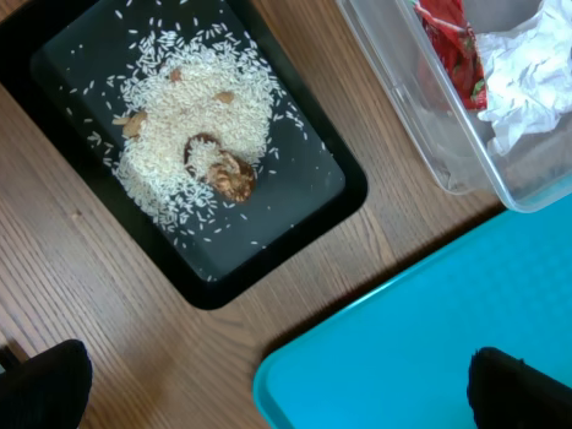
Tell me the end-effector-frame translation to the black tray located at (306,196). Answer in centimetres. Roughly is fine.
Shift 2 cm to the right, 7 cm down and 27 cm forward.
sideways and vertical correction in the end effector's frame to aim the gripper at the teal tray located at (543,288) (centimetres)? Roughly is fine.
The in-plane displacement from the gripper axis to the teal tray located at (543,288) amounts to 27 cm to the right and 17 cm down.
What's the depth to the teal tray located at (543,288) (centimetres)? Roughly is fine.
Roughly 41 cm.
